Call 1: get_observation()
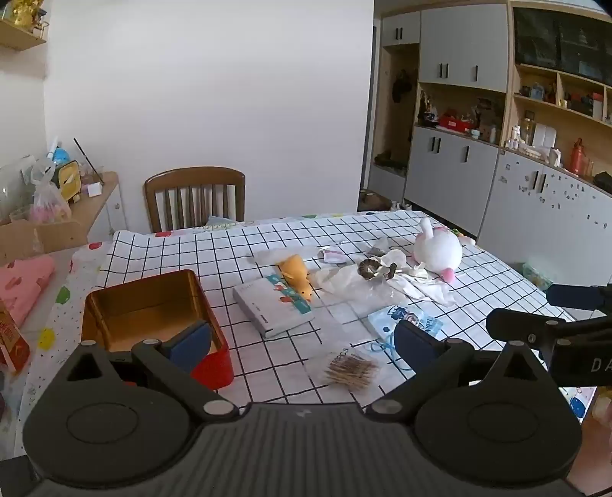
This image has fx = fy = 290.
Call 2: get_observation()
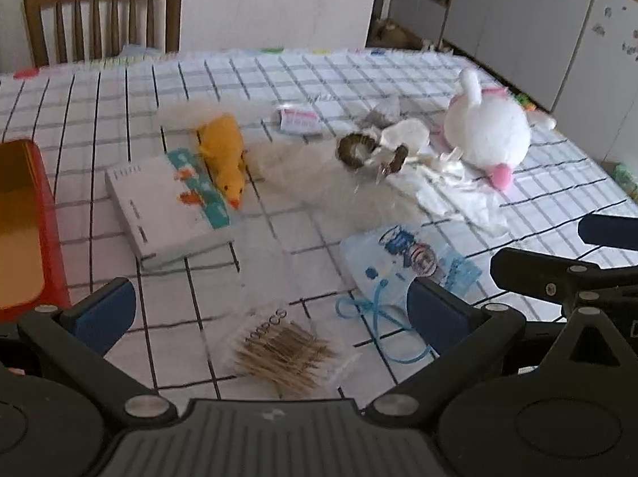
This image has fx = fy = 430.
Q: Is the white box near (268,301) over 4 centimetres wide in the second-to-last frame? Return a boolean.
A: True
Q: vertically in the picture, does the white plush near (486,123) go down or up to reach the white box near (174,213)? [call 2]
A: Down.
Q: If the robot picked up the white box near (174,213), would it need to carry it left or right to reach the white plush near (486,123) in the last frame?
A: Right.
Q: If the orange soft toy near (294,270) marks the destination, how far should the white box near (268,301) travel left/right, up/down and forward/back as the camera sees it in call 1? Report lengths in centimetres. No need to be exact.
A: Right by 4 centimetres, up by 4 centimetres, forward by 7 centimetres.
